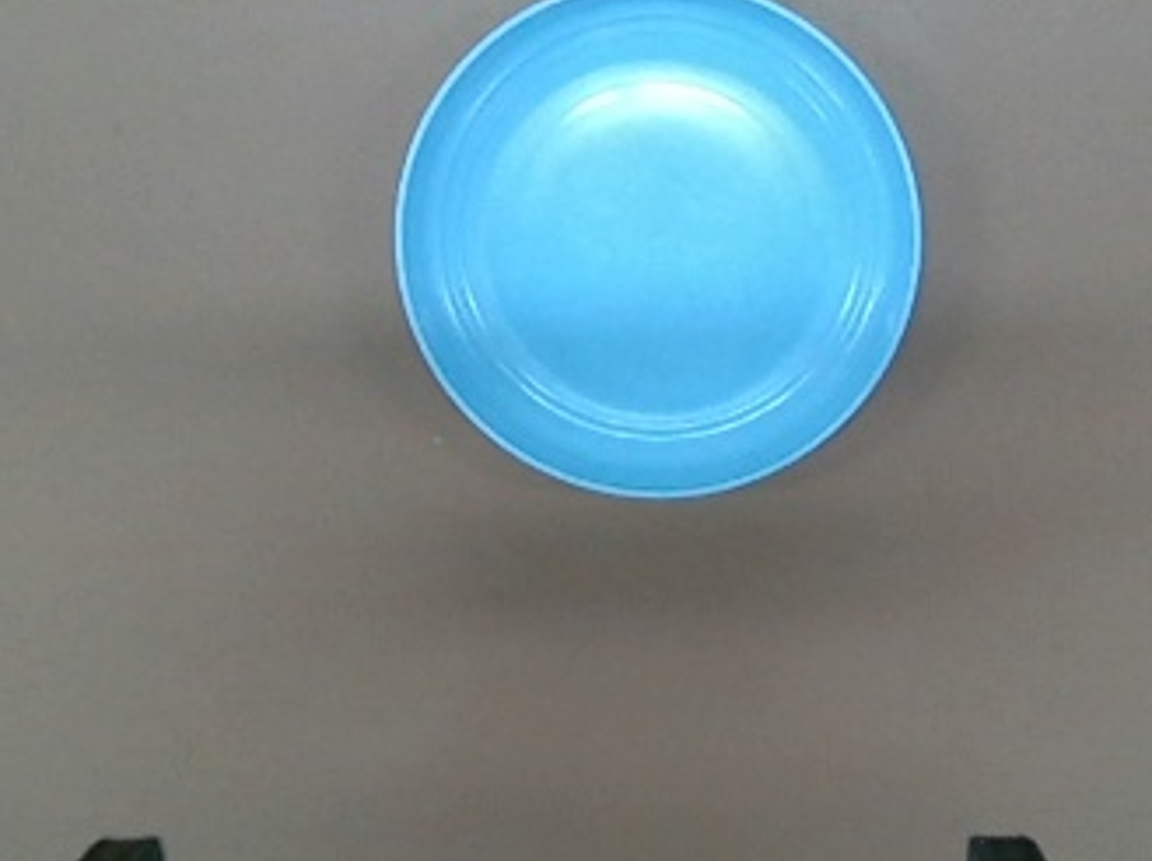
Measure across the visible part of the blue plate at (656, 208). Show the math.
Physical span ≈ 19.7 cm
Edge pixels: (397, 236), (919, 236)
Span in pixels = 919 - 397 = 522 px
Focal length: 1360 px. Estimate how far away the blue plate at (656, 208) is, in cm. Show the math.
Depth = focal length × physical span / span in pixels = 1360 × 19.7 / 522 = 51.3 cm
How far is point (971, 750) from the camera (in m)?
0.576
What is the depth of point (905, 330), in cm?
54.0
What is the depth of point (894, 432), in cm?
54.8
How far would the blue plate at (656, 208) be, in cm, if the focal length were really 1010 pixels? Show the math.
Depth = focal length × physical span / span in pixels = 1010 × 19.7 / 522 = 38.1 cm
